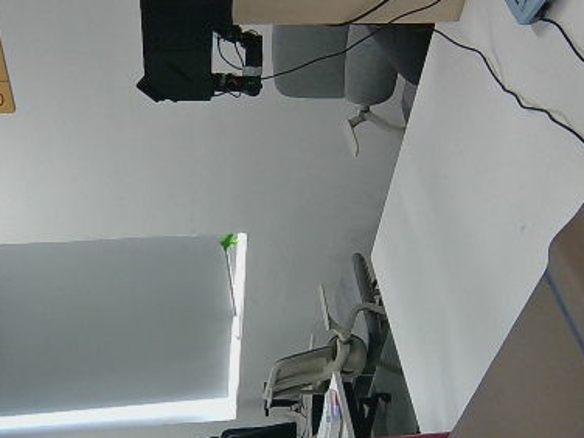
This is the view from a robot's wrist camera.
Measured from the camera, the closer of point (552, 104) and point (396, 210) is point (552, 104).
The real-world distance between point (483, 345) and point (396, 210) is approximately 48 centimetres.
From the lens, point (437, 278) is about 142 centimetres away.
